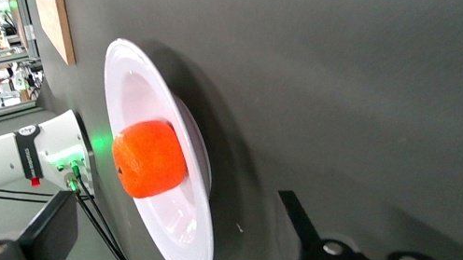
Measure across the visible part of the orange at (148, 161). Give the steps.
True size ≈ 6.0 cm
Endpoints: (135, 124), (160, 192)
Size in the image = √((160 − 135)² + (192 − 124)²) = 72 px
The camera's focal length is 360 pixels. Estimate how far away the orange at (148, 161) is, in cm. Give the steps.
Depth = focal length × true size ÷ size in the image = 360 × 6.0 ÷ 72 = 30.0 cm
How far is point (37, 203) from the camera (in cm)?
97.0
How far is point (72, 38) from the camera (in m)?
0.69
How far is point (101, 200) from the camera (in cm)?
87.8
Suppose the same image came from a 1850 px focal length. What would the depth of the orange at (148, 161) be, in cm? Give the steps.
Depth = focal length × true size ÷ size in the image = 1850 × 6.0 ÷ 72 = 154.2 cm
